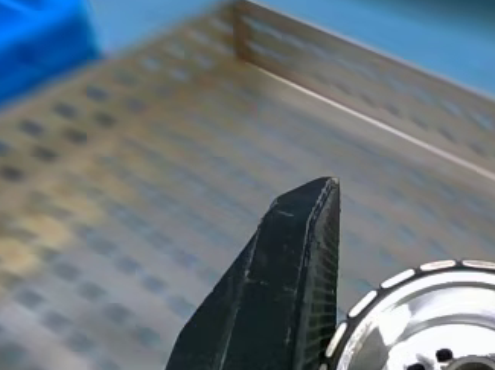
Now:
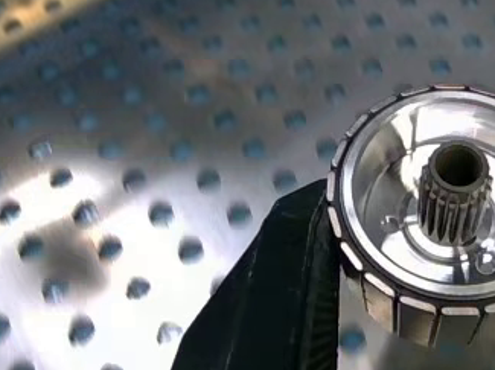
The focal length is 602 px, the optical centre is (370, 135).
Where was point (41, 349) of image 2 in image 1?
out of view
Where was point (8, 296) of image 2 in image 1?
out of view
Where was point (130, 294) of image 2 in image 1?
out of view
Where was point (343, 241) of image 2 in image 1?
on the gripper
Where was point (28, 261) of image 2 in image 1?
out of view
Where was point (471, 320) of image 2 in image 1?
on the gripper
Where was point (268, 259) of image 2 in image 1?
on the gripper
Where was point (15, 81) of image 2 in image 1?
out of view
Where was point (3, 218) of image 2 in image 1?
out of view
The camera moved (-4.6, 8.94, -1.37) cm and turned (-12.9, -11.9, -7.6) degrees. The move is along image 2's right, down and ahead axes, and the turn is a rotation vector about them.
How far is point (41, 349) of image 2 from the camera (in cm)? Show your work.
Match in image 1: out of view, so can't triangulate
Depth ≈ 13.9 cm
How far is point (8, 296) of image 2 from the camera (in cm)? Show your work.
Match in image 1: out of view, so can't triangulate
Depth ≈ 14.7 cm
